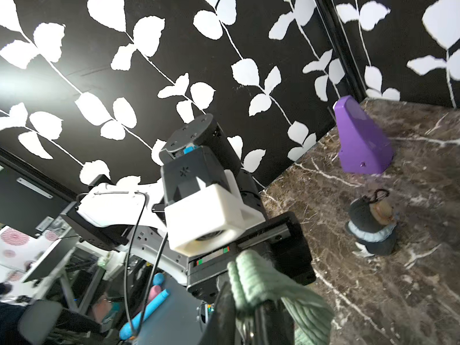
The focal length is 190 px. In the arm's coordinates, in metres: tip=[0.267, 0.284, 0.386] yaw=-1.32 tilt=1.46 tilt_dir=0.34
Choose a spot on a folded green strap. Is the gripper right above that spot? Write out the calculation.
Folded green strap: pixel (255, 281)
Spot straight below the gripper: below the picture
Offset right in the picture ~ 0.012 m
Offset up in the picture ~ -0.004 m
Picture right, in the arm's axes = (cos(yaw), sin(yaw)) = (cos(-1.32), sin(-1.32)) = (0.248, -0.969)
Picture up, in the arm's axes = (-sin(yaw), cos(yaw)) = (0.969, 0.248)
Move = offset right * picture right + offset up * picture up = 0.012 * (0.248, -0.969) + (-0.004) * (0.969, 0.248) = (-0.001, -0.013) m
New position = tip + move = (0.267, 0.284) + (-0.001, -0.013) = (0.266, 0.271) m
Length of the move = sqrt((-0.001)**2 + (-0.013)**2) = 0.013 m
Lined up (within 0.02 m)? 0.013 < 0.02, so yes
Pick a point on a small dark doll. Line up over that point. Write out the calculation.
Small dark doll: pixel (371, 226)
Spot straight below the gripper: below the picture
Offset right in the picture ~ 0.083 m
Offset up in the picture ~ 0.198 m
Picture right, in the arm's axes = (cos(yaw), sin(yaw)) = (cos(-1.32), sin(-1.32)) = (0.248, -0.969)
Picture up, in the arm's axes = (-sin(yaw), cos(yaw)) = (0.969, 0.248)
Move = offset right * picture right + offset up * picture up = 0.083 * (0.248, -0.969) + 0.198 * (0.969, 0.248) = (0.212, -0.031) m
New position = tip + move = (0.267, 0.284) + (0.212, -0.031) = (0.479, 0.253) m
Length of the move = sqrt(0.212**2 + (-0.031)**2) = 0.214 m
Lined up before moving (within 0.02 m)? 0.214 >= 0.02, so no
